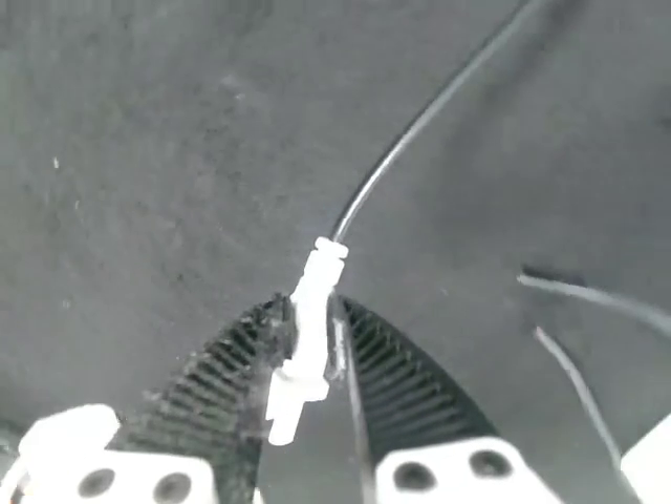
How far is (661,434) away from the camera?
21.0 cm

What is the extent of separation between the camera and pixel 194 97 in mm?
163

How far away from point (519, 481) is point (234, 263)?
0.470 feet

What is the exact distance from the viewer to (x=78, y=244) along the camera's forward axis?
19.7 cm

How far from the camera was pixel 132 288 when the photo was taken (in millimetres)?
206

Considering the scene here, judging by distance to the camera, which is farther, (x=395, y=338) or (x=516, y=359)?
(x=516, y=359)

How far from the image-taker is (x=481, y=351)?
20.9 cm

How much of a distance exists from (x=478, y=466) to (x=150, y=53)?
15.2cm

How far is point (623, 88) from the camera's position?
0.152 m

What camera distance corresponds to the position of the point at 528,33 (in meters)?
0.146

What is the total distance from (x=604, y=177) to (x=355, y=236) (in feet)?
0.295

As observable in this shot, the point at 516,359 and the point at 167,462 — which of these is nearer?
the point at 167,462

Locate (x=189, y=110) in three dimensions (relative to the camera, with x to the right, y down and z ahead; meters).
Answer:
(-0.049, -0.047, 0.166)

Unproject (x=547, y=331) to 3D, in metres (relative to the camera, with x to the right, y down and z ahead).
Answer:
(0.092, 0.036, 0.201)

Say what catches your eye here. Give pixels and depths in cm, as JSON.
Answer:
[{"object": "small white two-prong plug", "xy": [304, 357], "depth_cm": 12.6}]

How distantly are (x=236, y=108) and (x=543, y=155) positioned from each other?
0.107 meters

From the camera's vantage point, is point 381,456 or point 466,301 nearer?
point 381,456

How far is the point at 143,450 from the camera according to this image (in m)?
0.082
